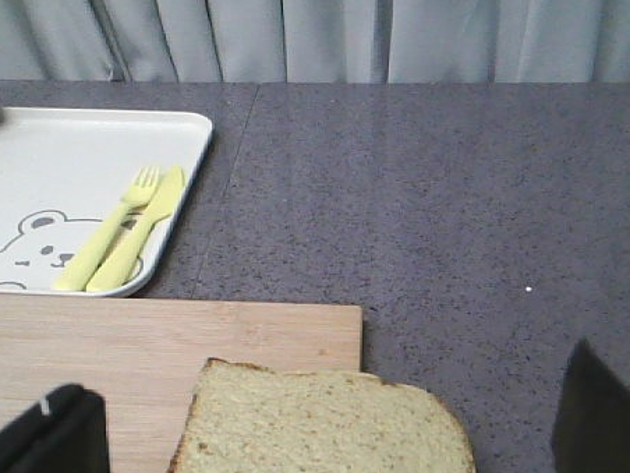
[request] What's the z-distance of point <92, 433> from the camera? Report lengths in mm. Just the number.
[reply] 110
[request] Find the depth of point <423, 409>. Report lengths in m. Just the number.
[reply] 0.344
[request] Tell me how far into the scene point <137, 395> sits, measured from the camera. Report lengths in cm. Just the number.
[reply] 37.9
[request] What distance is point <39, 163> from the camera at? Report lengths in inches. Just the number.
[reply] 23.8
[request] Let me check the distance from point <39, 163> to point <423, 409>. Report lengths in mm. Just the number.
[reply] 422
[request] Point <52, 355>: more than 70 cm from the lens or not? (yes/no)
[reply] no
